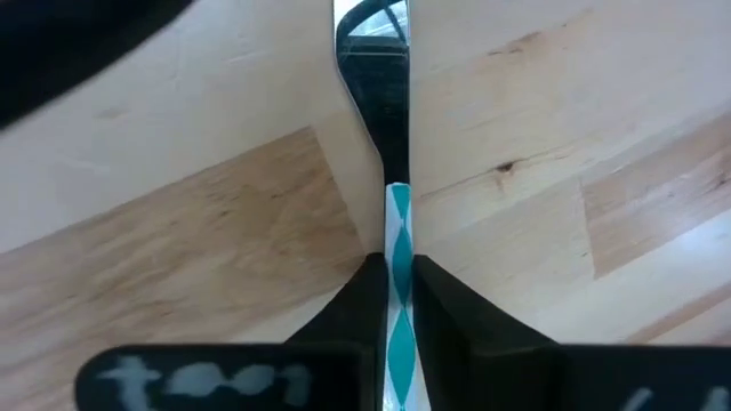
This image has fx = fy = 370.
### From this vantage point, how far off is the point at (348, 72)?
roughly 81 millimeters

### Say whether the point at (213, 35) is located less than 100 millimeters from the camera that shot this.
yes

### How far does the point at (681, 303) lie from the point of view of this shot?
roughly 119 millimeters

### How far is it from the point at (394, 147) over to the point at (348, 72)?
roughly 20 millimeters

